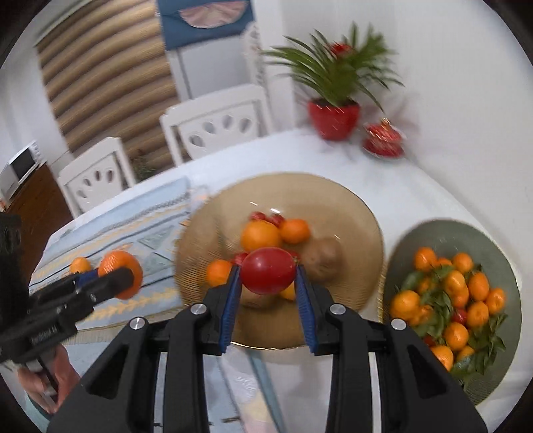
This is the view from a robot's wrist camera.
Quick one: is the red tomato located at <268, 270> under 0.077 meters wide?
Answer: yes
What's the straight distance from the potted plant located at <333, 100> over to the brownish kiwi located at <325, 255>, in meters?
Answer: 0.440 meters
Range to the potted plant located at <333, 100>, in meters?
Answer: 0.465 meters
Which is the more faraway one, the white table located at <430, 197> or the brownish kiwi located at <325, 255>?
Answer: the white table
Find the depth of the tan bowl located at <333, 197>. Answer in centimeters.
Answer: 30.7 centimeters
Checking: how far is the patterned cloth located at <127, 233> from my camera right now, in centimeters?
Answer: 37.4 centimeters
